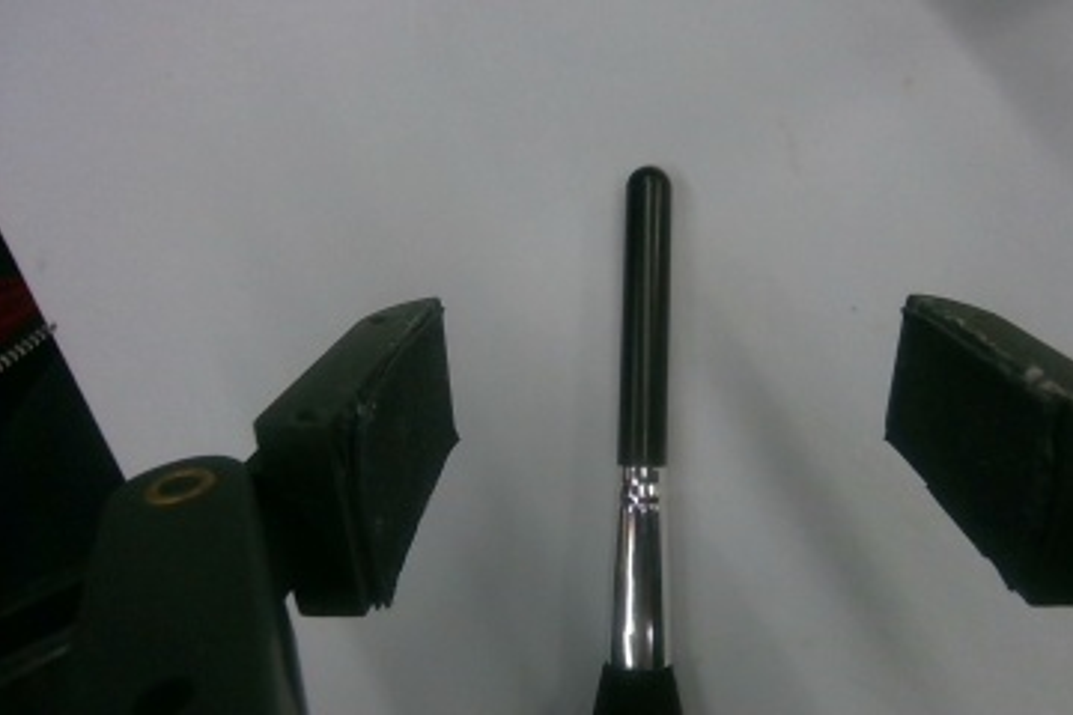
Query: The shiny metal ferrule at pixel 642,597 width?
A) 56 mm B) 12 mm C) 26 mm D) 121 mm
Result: B
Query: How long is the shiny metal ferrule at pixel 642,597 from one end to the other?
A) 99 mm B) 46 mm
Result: B
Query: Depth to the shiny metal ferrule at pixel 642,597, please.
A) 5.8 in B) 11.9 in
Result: A
